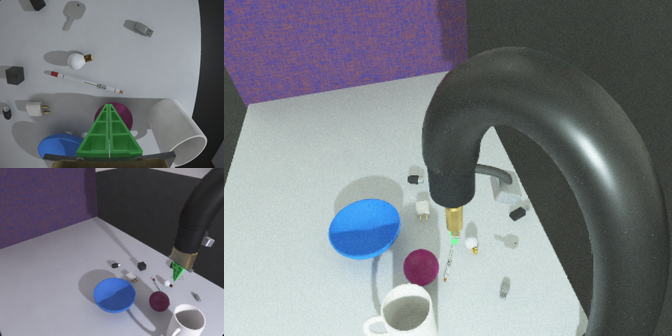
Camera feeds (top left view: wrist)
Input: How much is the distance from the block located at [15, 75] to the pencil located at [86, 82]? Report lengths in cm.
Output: 13.1 cm
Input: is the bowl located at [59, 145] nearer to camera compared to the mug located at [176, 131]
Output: No
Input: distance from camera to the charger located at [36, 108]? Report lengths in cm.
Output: 22.5 cm
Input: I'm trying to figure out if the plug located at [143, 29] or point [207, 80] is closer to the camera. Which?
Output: The plug located at [143, 29]
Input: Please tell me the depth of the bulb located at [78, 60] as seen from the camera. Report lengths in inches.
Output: 7.4 in
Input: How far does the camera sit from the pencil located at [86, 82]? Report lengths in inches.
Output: 8.6 in
